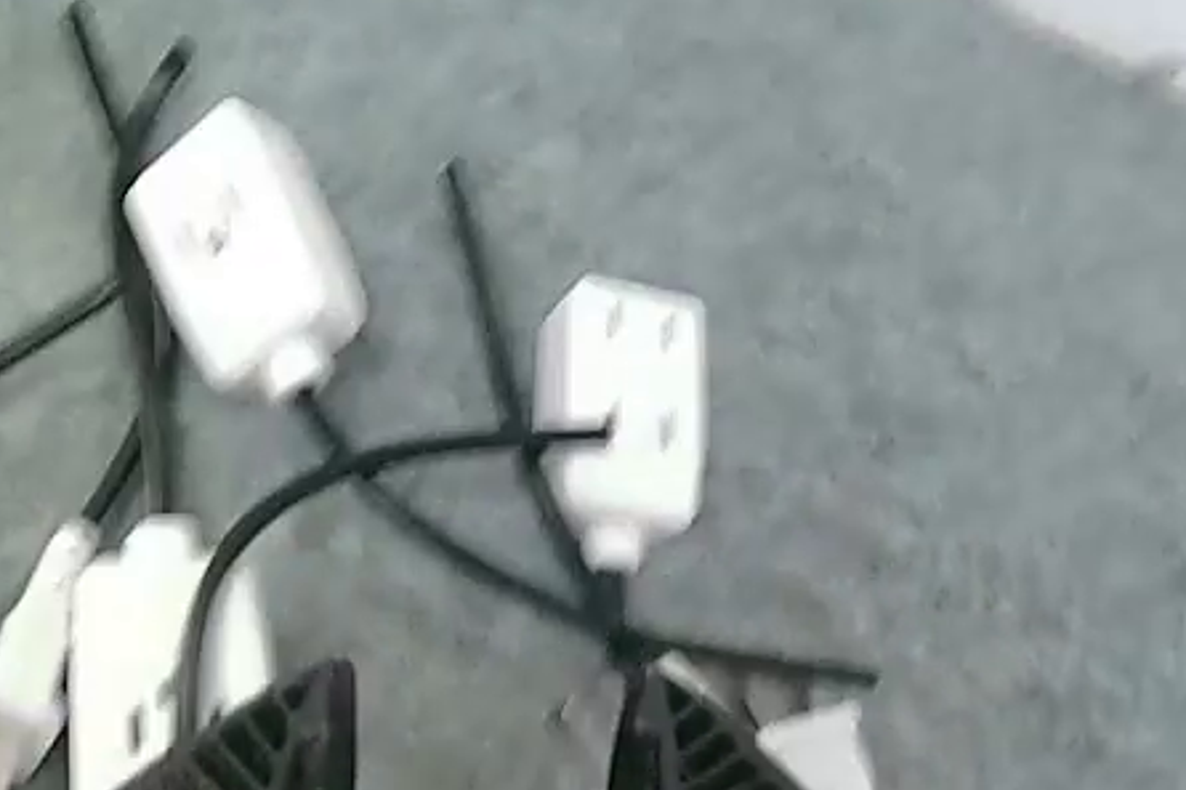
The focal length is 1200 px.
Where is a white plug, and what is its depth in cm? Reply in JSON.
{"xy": [623, 347], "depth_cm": 24.0}
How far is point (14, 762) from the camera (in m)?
0.17
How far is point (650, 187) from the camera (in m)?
0.30
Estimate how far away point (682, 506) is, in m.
0.23
